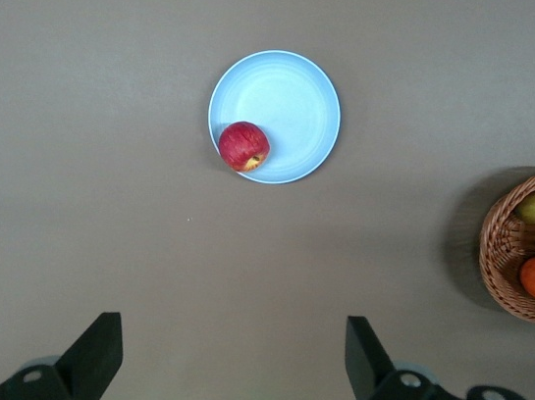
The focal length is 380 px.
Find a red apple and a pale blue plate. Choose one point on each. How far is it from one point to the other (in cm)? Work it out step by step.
Red apple: at (243, 146), depth: about 54.1 cm
Pale blue plate: at (290, 102), depth: about 59.1 cm
Gap across the image: about 10.2 cm
Depth gap = 59.1 - 54.1 = 5.0 cm
Straight-line distance = sqrt(gap across the image^2 + depth gap^2) = sqrt(10.2^2 + 5.0^2) = 11.4 cm
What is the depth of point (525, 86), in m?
0.581
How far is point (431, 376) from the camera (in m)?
0.672
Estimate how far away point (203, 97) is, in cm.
60.0
